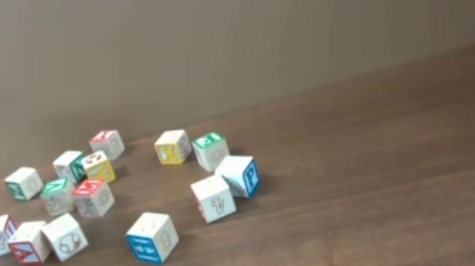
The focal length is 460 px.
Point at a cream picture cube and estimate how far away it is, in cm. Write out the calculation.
Location: (211, 188)
Edges: (207, 179), (222, 217)
Size in pixels = sqrt((222 - 207)^2 + (217 - 179)^2) = 41 px
Physical size ≈ 3.8 cm
Distance from the camera = focal length * physical size / size in pixels = 460 * 3.8 / 41 = 42.6 cm
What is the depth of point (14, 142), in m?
0.649
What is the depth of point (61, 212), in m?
0.520
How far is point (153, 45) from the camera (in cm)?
59.2
